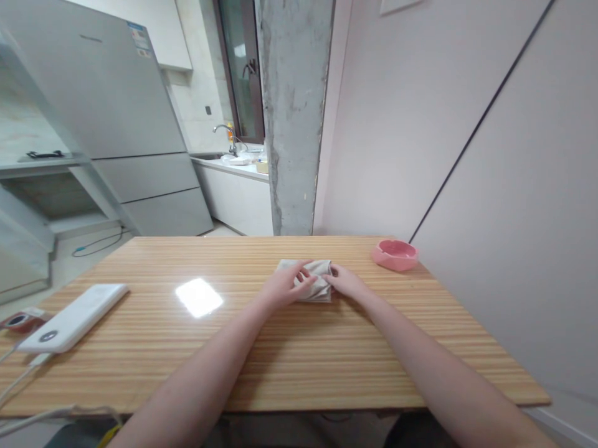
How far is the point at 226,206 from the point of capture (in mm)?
1641

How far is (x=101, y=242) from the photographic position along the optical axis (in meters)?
1.735

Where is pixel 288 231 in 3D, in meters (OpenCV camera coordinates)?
(-0.054, 0.051, 1.011)

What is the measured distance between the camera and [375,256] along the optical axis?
520 millimetres

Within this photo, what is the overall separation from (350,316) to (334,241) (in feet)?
0.921

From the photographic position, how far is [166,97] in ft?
3.601

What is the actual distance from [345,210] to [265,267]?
405mm

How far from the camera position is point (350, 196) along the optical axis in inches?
27.57

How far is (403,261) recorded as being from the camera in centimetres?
48.4

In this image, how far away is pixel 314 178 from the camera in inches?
27.26

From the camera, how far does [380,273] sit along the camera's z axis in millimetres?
496

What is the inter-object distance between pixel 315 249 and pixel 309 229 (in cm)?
29.1

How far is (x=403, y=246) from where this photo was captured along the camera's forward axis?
0.537 metres

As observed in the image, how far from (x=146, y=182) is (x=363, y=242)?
1.410 metres

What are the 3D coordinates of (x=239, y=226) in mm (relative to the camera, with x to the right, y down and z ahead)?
(-553, 29, 1770)

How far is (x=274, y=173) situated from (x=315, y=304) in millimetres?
668

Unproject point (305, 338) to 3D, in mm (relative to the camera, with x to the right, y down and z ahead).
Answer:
(12, 261, 338)
